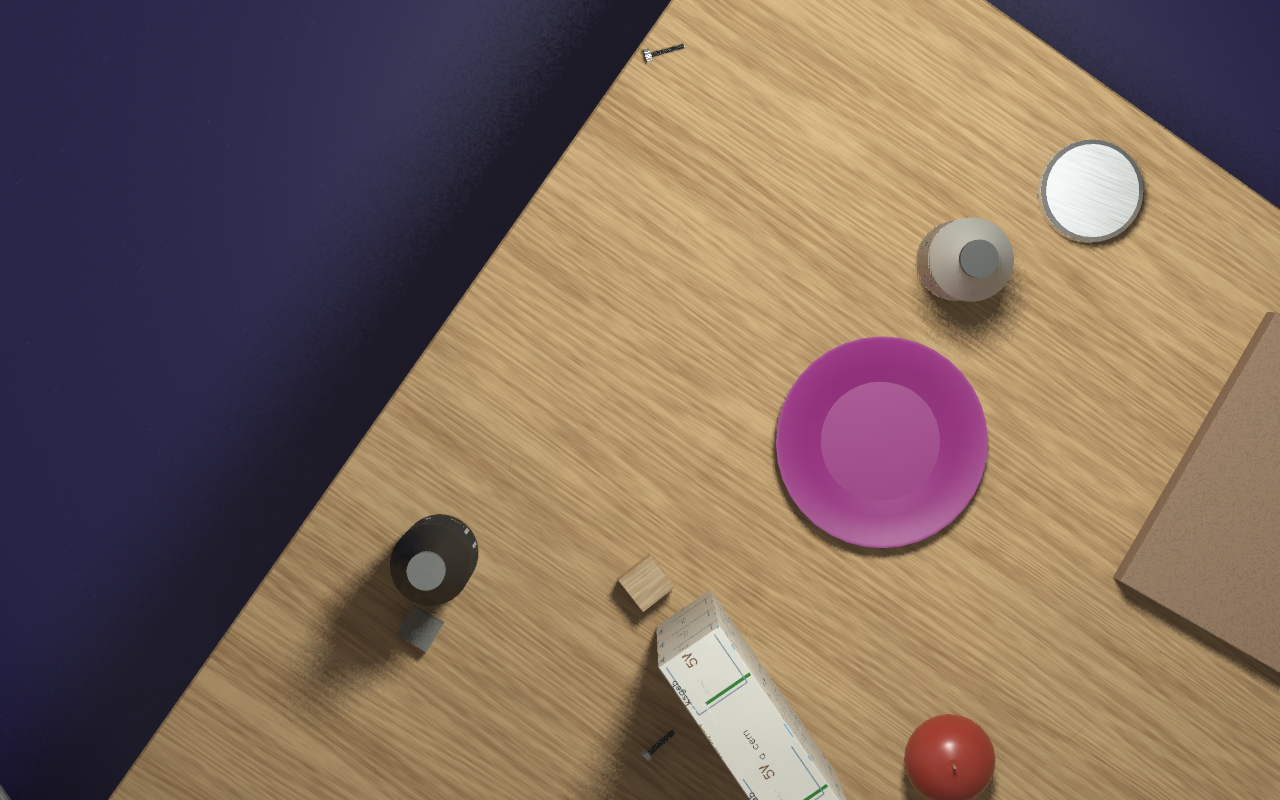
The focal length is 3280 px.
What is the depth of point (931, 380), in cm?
274.8
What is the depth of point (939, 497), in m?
2.75
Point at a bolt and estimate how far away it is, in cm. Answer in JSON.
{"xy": [661, 52], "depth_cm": 274.3}
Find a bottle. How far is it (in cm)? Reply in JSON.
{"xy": [434, 560], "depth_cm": 257.7}
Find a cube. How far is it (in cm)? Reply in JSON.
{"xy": [646, 582], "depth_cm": 273.1}
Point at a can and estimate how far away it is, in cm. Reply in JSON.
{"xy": [1090, 191], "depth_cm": 271.9}
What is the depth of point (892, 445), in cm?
275.7
